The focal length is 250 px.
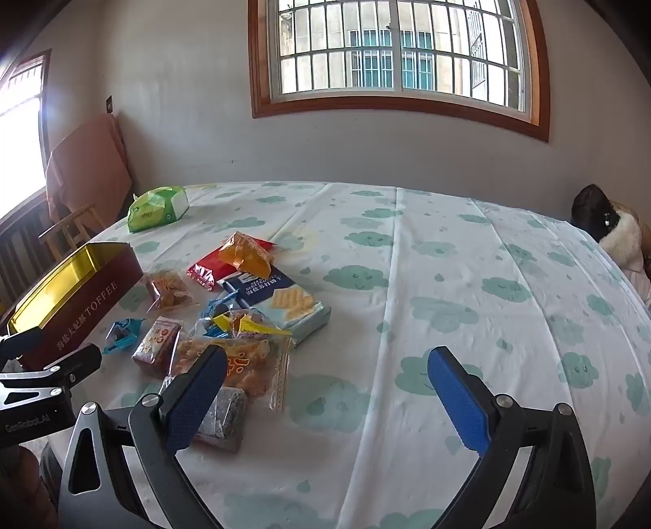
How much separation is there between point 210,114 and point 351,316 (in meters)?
1.615

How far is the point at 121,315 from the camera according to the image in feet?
0.735

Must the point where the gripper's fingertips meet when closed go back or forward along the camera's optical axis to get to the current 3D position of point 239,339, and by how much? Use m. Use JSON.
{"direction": "forward", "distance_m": 0.039}

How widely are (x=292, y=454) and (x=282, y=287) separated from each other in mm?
149

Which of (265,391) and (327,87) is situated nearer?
(265,391)

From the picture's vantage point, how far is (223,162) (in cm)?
137.2

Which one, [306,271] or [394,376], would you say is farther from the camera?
[306,271]

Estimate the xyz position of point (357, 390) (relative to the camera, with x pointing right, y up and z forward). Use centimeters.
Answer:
(2.1, -7.9, 16.1)

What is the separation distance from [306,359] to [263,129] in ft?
4.491

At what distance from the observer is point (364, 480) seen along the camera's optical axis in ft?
0.352

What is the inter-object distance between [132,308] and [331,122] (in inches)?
46.27

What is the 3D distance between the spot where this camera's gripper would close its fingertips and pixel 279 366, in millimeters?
55

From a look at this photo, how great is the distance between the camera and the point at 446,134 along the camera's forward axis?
0.917 m

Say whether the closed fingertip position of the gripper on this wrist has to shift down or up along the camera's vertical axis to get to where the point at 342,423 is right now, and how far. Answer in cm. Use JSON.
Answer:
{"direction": "down", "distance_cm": 5.8}

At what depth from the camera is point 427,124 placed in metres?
0.925

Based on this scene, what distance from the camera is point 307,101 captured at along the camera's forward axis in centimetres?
103.2

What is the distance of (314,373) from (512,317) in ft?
0.662

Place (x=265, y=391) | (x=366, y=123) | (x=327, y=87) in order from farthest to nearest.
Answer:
(x=327, y=87) > (x=366, y=123) > (x=265, y=391)

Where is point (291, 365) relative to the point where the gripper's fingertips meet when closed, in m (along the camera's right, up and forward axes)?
(-0.028, -0.031, 0.052)

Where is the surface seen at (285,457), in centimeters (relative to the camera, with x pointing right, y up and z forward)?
(-2.5, -11.0, 12.1)

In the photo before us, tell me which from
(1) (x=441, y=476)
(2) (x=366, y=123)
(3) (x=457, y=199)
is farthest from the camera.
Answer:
(2) (x=366, y=123)

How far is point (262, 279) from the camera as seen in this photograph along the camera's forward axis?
0.243m

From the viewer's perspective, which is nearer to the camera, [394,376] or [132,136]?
[394,376]

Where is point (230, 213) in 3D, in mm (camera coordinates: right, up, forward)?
(-186, 121, 450)

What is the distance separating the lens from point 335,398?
156 mm

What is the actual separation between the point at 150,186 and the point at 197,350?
226.0 centimetres

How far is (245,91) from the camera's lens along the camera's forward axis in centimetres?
107.5
